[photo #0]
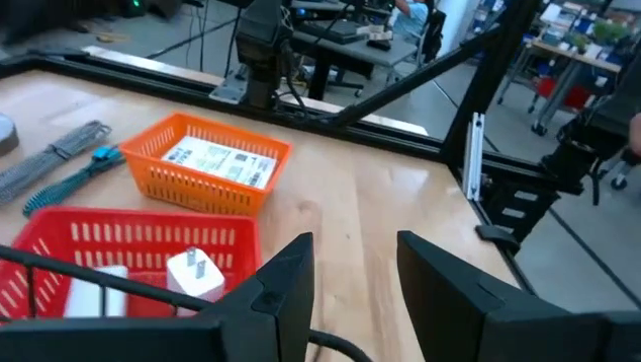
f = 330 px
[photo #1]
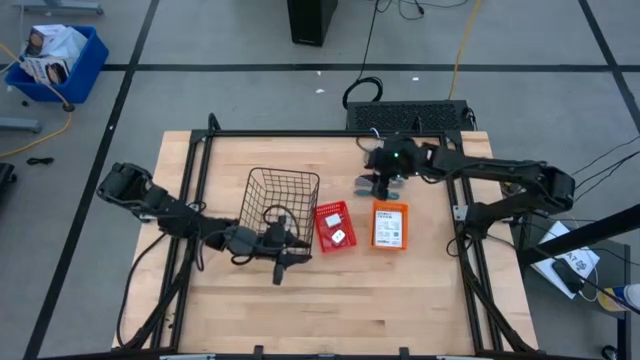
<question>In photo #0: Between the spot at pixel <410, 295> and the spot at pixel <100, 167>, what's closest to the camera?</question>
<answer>The spot at pixel <410, 295>.</answer>
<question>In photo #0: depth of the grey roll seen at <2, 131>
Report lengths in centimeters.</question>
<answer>35.7 centimetres.</answer>
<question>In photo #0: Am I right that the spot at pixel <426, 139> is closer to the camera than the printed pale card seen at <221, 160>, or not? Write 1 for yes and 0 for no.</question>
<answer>0</answer>
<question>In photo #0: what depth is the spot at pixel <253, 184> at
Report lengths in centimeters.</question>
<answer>35.5 centimetres.</answer>
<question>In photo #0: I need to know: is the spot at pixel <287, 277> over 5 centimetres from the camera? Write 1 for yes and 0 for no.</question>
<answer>1</answer>
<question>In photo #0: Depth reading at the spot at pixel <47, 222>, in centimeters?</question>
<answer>22.8 centimetres.</answer>
